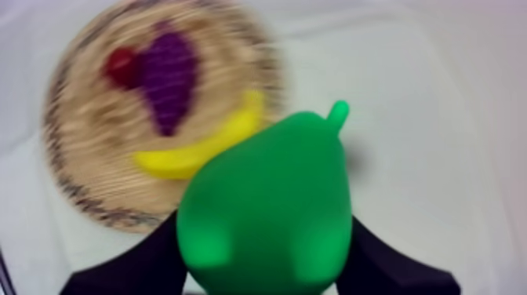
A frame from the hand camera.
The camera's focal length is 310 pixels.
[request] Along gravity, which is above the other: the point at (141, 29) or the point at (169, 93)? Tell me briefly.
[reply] It's the point at (169, 93).
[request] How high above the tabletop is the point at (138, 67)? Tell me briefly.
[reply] It's 31 millimeters up.
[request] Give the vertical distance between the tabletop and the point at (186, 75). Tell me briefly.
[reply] Its height is 41 millimeters.
